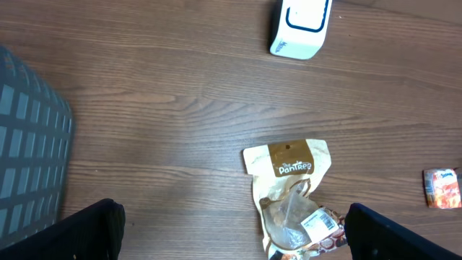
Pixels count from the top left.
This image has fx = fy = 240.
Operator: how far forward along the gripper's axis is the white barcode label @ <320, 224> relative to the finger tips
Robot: 195 mm
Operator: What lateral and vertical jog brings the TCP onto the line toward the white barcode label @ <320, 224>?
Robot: Right: 139 mm and down: 223 mm
